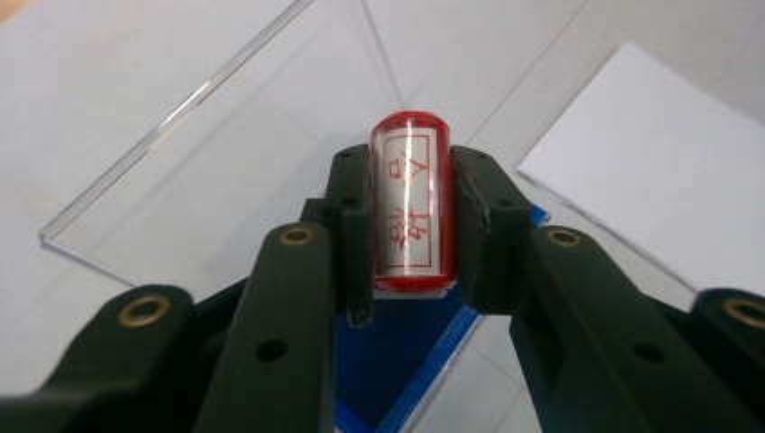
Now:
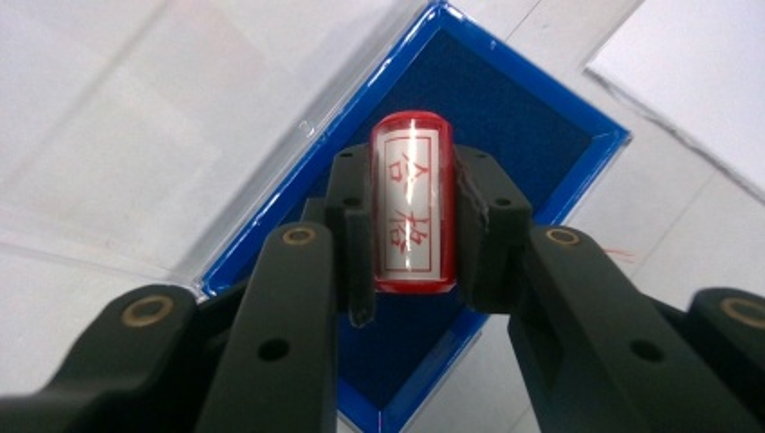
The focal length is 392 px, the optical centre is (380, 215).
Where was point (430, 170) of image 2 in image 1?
moved
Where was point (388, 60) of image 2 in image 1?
hidden
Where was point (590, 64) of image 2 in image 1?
[520, 167]
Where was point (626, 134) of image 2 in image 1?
[545, 214]
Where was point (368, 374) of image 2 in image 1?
[363, 398]
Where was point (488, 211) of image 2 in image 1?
on the gripper
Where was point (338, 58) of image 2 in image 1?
hidden
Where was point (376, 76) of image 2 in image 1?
hidden
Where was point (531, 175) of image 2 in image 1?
hidden
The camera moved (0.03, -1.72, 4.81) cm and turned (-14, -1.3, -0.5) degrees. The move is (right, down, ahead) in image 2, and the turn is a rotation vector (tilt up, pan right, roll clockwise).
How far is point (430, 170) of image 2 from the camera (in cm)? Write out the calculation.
Match in image 1: it moved, so can't triangulate
Depth: about 9.9 cm
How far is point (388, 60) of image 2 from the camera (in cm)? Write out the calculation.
Match in image 1: hidden, so can't triangulate
Depth: about 13.5 cm
